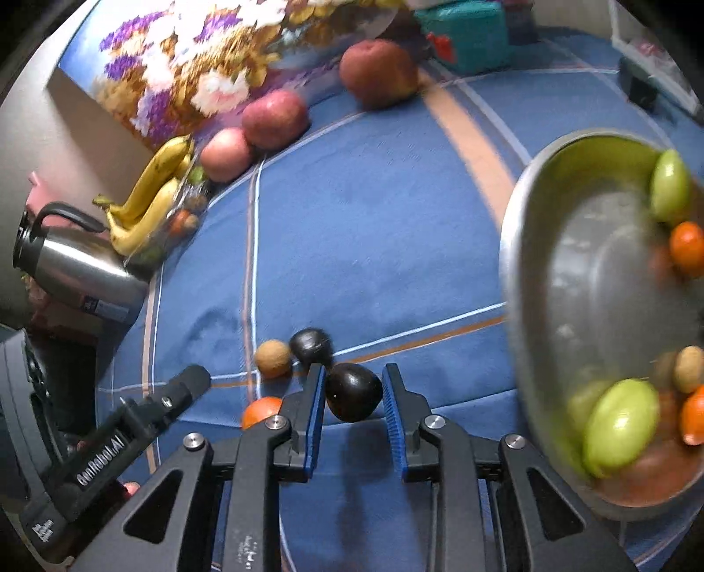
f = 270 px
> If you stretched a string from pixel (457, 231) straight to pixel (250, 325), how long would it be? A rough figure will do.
17cm
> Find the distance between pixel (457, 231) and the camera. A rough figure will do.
15cm
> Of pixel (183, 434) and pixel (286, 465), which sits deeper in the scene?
pixel (183, 434)
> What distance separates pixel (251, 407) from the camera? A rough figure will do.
15cm
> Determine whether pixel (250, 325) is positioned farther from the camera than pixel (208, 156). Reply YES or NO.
NO
